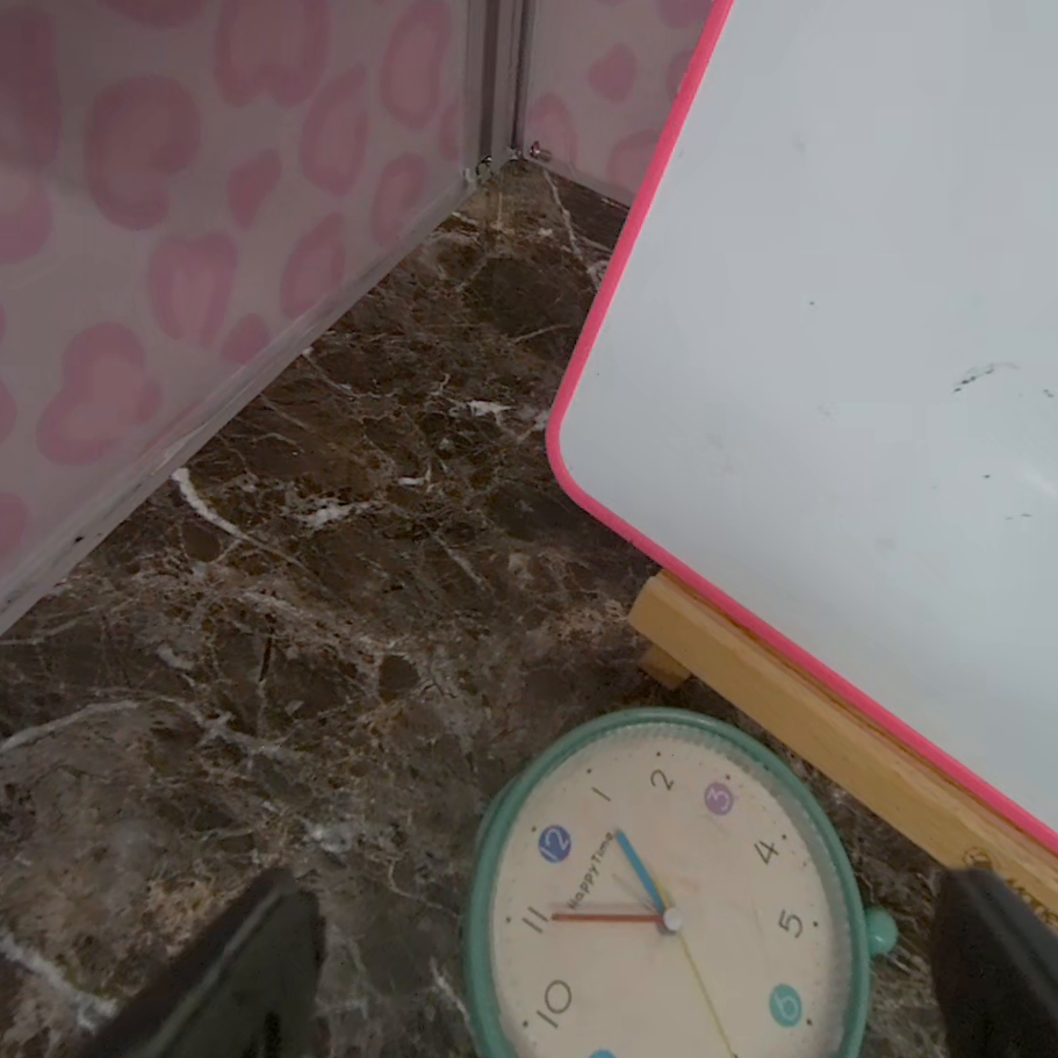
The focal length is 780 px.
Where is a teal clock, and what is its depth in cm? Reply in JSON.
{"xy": [670, 935], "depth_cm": 23.6}
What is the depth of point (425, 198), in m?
0.506
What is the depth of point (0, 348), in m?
0.299
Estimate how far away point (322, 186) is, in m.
0.419
